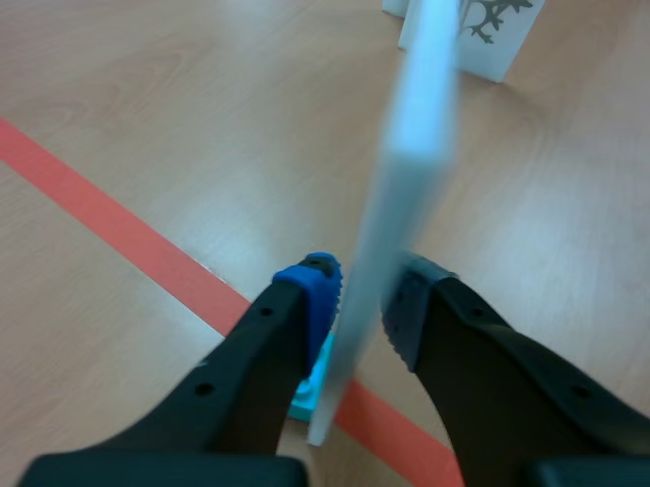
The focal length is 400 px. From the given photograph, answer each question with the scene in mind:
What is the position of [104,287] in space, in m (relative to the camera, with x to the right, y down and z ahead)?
(-0.102, 0.017, 0.180)

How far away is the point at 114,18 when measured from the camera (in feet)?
0.977

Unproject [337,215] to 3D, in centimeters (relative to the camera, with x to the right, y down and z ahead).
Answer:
(0.5, -1.9, 21.7)

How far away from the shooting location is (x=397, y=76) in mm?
295

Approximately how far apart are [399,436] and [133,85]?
0.259 meters

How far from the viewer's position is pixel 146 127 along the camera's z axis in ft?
0.782

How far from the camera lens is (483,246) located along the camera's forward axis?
0.217 meters

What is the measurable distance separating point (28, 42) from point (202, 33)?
115 millimetres

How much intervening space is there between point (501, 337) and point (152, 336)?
14.5cm

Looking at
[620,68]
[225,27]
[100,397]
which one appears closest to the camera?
[100,397]

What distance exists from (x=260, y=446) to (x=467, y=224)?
0.593 feet

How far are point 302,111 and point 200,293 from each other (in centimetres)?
14.2

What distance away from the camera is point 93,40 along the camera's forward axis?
28.0cm

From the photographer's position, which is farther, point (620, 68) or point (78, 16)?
point (620, 68)

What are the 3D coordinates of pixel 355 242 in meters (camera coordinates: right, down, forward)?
(0.014, -0.004, 0.209)

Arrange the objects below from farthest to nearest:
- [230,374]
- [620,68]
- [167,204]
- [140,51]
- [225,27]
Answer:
[620,68] > [225,27] > [140,51] > [167,204] > [230,374]

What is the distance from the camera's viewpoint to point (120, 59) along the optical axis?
0.892ft

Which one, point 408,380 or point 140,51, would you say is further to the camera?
point 140,51

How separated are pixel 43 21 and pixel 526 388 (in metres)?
0.375

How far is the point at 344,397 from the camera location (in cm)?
16.5

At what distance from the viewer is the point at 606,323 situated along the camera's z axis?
0.652 ft

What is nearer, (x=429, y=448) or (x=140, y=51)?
(x=429, y=448)

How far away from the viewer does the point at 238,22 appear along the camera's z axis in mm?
313
